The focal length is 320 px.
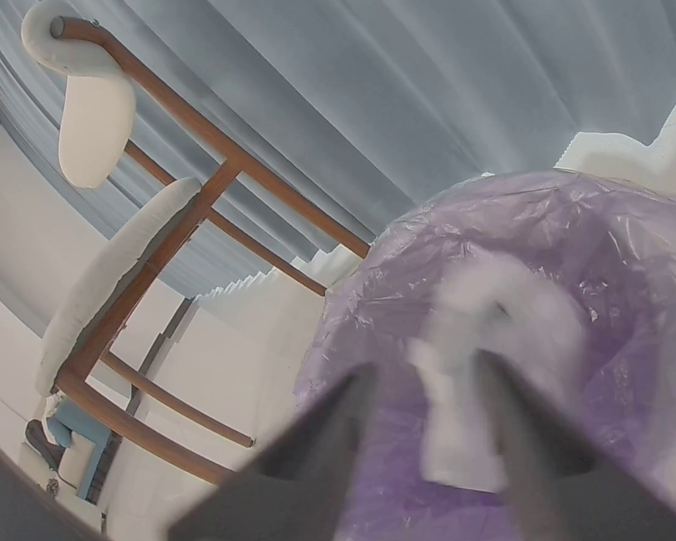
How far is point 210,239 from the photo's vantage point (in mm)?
1441

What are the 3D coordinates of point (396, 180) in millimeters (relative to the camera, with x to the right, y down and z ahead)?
(97, -153, 528)

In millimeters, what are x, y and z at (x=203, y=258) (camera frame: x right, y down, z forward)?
(-728, -47, 1743)

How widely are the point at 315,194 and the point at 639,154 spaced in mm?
619

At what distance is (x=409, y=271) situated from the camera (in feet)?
0.677

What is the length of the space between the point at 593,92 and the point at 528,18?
0.140 metres

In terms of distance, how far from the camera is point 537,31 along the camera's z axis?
287 millimetres

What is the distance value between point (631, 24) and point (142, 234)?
0.621 metres

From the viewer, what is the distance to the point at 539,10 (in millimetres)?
253

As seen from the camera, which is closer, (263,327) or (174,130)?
(174,130)

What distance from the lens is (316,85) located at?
1.457 feet

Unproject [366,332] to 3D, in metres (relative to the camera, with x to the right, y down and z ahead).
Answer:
(0.019, 0.043, 0.225)

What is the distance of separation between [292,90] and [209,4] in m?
0.223

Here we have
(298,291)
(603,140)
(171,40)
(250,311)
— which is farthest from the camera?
(250,311)

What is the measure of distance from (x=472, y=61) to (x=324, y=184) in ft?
1.291

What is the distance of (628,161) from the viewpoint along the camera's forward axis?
0.312 meters

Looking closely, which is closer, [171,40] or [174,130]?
[171,40]

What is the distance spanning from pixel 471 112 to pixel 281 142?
37.5 centimetres

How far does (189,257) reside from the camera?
184.3 centimetres

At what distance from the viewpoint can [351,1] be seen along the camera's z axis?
38.5cm

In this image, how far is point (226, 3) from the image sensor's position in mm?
378

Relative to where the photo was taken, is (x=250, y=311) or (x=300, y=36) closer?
(x=300, y=36)

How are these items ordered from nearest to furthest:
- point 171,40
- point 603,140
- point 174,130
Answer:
point 603,140, point 171,40, point 174,130
